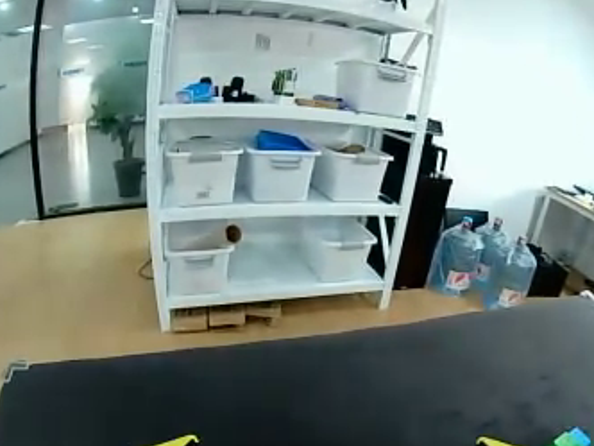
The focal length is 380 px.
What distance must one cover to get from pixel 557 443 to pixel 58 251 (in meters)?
2.746

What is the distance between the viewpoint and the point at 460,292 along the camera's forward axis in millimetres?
2090

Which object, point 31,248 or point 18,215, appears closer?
point 31,248

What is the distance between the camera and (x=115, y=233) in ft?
8.300

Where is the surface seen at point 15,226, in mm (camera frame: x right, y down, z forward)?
(-2421, -127, 2591)

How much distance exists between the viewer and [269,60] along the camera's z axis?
69.11 inches

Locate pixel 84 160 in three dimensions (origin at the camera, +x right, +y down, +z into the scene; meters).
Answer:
(-1.720, -0.592, 2.718)

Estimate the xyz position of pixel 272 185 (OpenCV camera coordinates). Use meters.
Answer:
(-0.098, -0.153, 1.523)

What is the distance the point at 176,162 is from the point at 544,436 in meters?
1.376

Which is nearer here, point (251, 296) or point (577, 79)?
point (251, 296)

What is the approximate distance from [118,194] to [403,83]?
240.7 centimetres

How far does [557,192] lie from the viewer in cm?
228.5

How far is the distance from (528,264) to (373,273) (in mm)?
890

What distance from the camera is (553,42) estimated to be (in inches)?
83.39

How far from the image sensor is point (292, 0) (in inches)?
50.62

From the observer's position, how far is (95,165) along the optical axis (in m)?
2.764

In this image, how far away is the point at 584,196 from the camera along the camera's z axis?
7.305 feet

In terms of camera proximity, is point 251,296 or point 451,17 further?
point 451,17

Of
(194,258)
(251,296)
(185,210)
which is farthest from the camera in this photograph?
(251,296)

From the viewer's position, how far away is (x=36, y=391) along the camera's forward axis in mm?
344

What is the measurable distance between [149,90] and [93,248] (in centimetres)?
147.9

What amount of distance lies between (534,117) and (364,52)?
1408 millimetres

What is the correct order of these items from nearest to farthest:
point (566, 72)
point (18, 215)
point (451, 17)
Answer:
1. point (451, 17)
2. point (566, 72)
3. point (18, 215)
